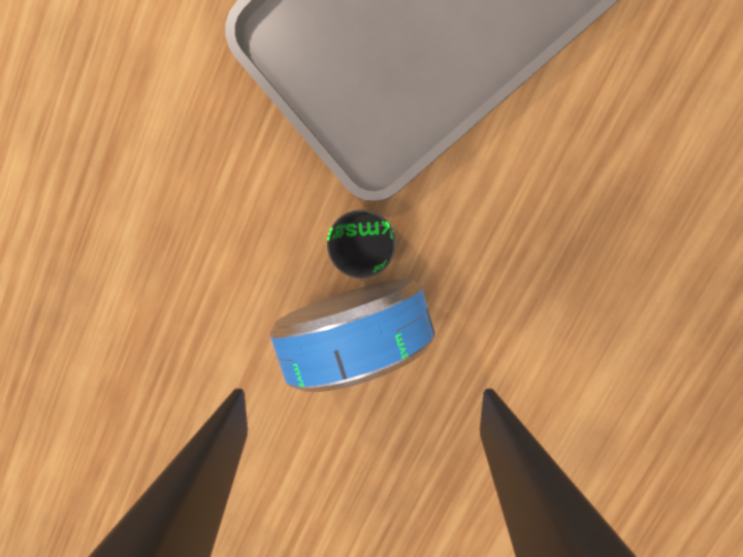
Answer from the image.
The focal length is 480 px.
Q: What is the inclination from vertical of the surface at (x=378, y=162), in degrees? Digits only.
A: 90
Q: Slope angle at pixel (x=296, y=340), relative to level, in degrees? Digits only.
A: 28
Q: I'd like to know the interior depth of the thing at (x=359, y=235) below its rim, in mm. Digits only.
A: 33
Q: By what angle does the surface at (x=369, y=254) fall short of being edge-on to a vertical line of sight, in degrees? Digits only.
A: 90
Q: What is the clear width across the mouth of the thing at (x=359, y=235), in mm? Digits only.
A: 35
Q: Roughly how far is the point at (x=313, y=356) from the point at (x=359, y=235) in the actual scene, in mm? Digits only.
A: 95
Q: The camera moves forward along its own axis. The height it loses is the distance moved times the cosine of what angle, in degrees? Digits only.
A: 10
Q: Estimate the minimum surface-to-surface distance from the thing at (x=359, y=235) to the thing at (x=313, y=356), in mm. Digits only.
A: 7
